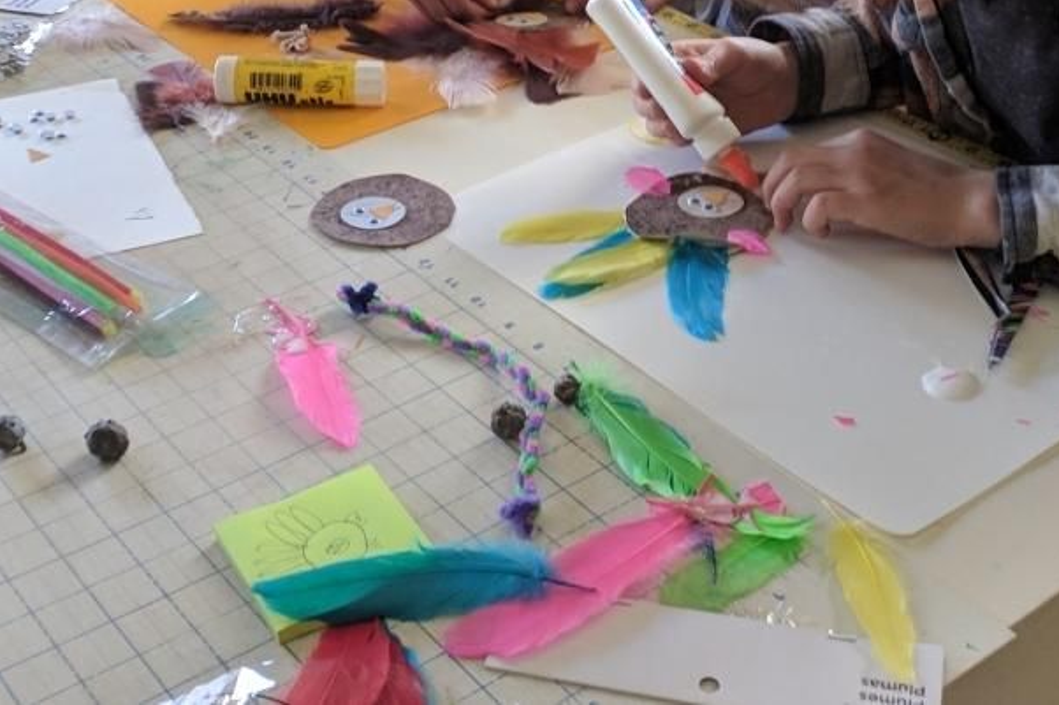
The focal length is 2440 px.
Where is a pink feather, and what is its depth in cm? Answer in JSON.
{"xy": [591, 579], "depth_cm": 107.7}
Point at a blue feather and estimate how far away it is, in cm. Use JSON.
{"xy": [410, 582], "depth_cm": 106.6}
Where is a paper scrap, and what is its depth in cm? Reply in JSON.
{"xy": [73, 164], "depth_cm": 139.1}
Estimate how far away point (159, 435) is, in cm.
116.6
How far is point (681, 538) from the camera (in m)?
1.099
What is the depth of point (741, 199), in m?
1.338
